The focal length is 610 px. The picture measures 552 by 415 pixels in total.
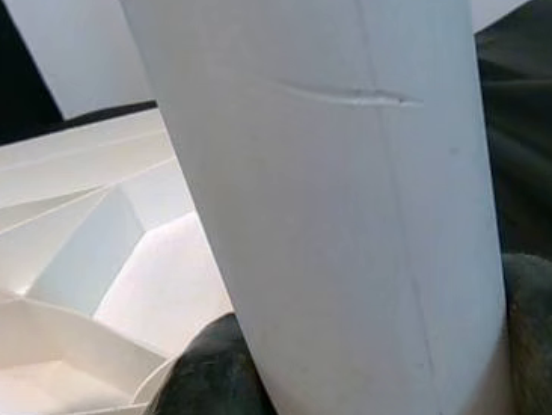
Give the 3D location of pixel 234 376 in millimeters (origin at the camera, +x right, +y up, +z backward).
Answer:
(-5, -20, -71)

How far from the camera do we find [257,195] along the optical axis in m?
0.061

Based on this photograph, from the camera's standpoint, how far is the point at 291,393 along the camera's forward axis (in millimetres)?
71

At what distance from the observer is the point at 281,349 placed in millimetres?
68

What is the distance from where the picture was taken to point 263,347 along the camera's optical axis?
0.230 ft

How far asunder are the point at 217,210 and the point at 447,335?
0.091ft

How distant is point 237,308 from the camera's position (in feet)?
0.236

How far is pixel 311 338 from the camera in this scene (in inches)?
2.55

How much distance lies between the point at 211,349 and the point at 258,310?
0.042ft

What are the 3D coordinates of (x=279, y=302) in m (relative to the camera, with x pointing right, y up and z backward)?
(0.000, -0.010, -0.064)

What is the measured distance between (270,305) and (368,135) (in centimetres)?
2.2

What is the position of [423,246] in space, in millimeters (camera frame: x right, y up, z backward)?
(15, -4, -60)

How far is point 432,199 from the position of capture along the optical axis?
0.195 feet

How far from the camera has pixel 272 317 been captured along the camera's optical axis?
0.218ft

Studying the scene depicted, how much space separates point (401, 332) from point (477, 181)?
0.058 ft

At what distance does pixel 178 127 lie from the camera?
0.065 metres

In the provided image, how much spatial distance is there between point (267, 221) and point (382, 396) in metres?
0.024

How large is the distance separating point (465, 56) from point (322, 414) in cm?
4.3
